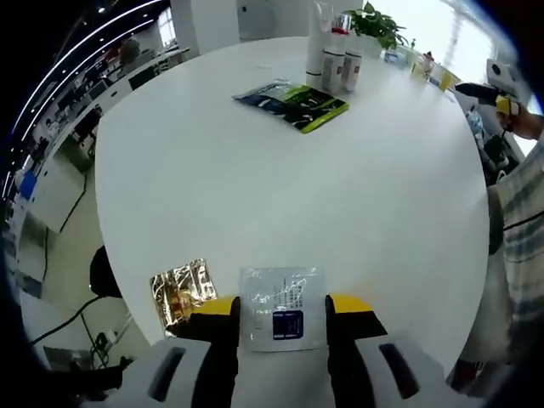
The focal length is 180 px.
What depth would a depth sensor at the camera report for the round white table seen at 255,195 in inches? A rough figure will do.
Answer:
6 in from the camera.
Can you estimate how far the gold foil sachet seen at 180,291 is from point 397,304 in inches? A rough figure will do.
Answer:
Close to 7 in.
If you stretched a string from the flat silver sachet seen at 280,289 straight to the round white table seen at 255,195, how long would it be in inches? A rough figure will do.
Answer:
roughly 3 in
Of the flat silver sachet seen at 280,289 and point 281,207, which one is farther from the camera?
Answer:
I'd go with point 281,207.
